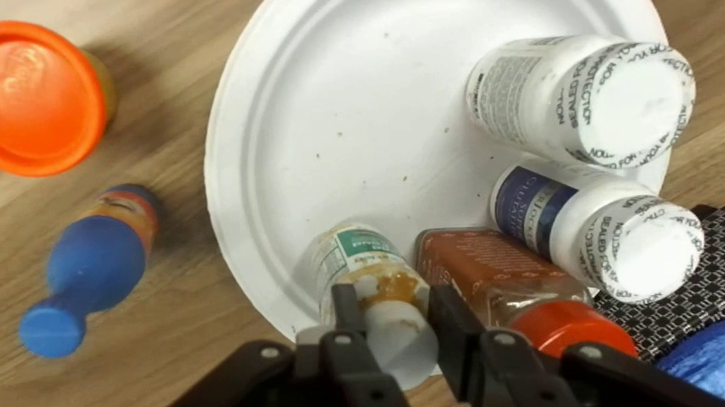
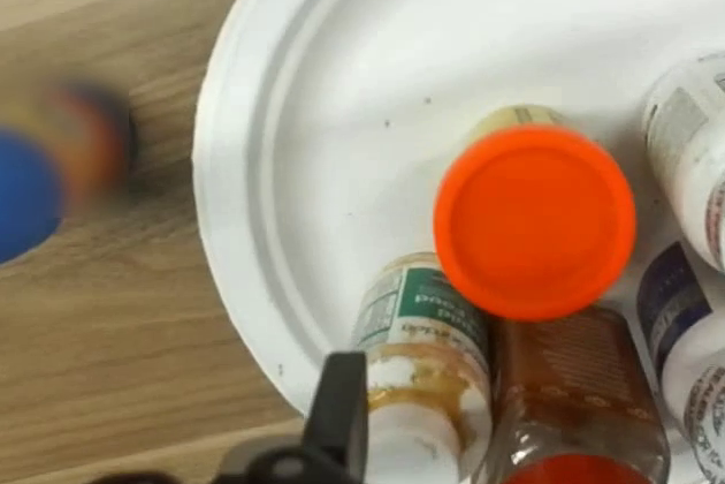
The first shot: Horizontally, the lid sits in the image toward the left.
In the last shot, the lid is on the right.
